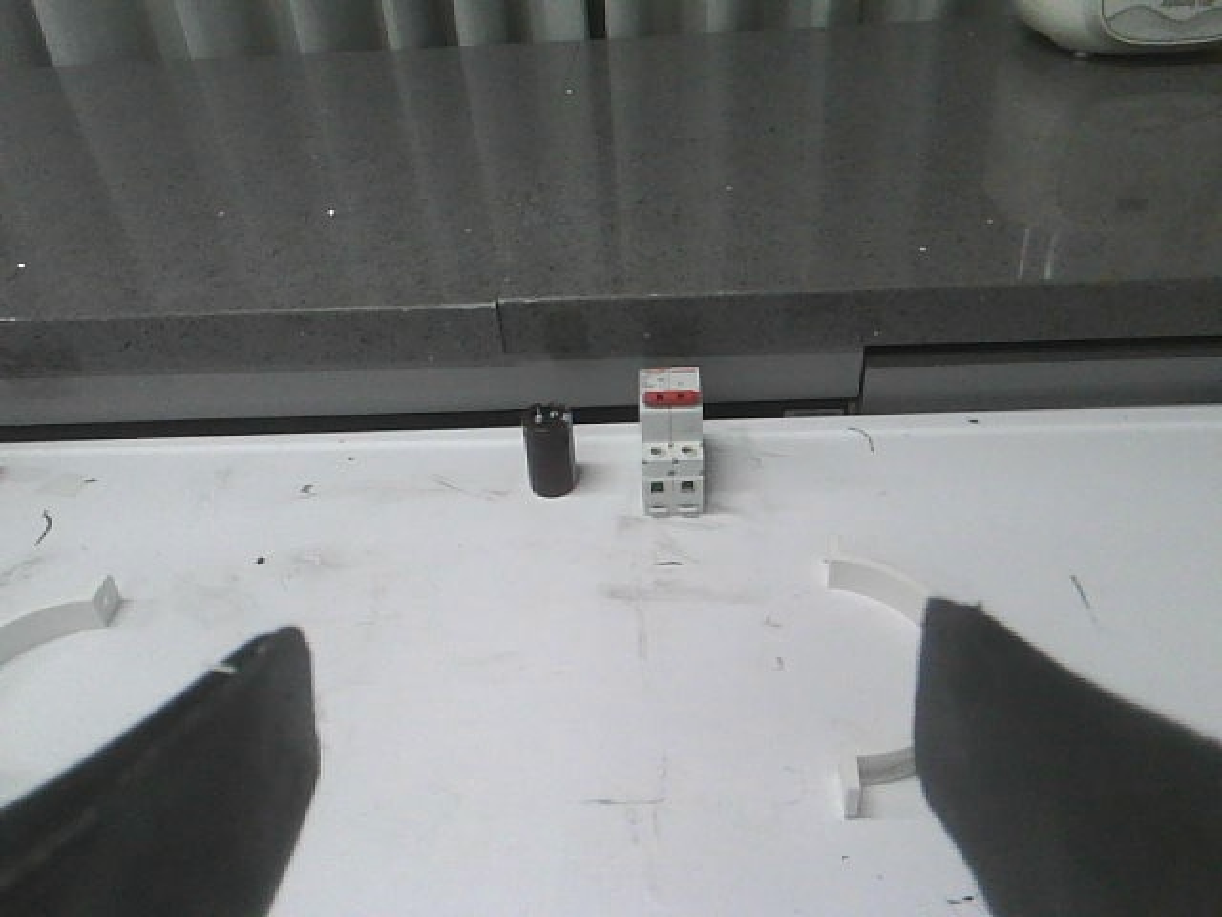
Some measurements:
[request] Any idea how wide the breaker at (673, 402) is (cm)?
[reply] 3.3 centimeters
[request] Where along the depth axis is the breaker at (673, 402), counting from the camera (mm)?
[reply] 517 millimeters
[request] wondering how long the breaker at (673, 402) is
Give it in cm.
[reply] 8.2 centimeters
